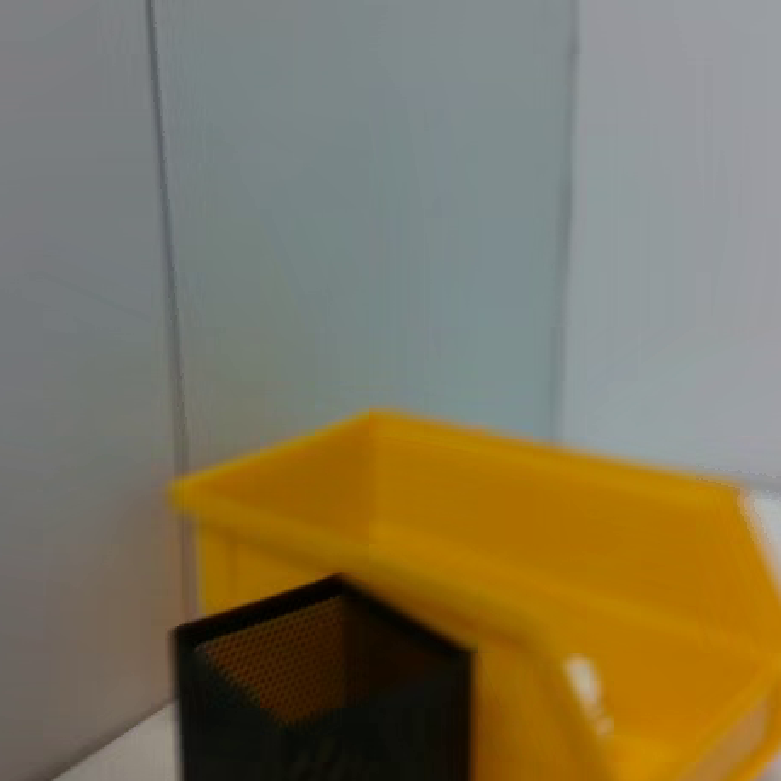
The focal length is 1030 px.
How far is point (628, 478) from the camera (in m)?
0.438
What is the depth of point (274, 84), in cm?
49.2
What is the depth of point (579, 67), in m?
0.722
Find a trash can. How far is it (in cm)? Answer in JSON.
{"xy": [337, 741], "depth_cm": 30.2}
